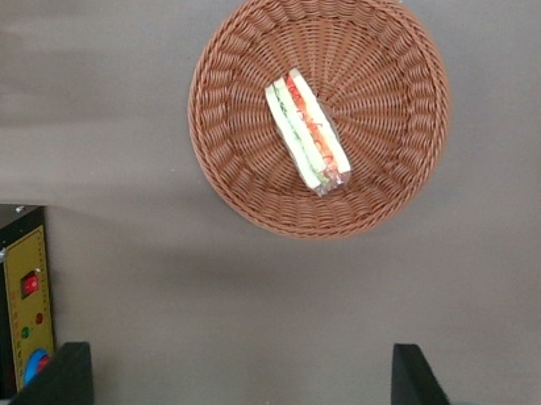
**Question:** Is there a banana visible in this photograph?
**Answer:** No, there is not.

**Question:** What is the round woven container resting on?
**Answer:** The round woven container is resting on a plain grey surface.

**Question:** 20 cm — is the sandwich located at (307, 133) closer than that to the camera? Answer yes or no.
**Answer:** No.

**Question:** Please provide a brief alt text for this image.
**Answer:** An overhead view of a wrapped sandwich in a round woven basket on a grey surface, with a yellow-and-black device at the left edge.

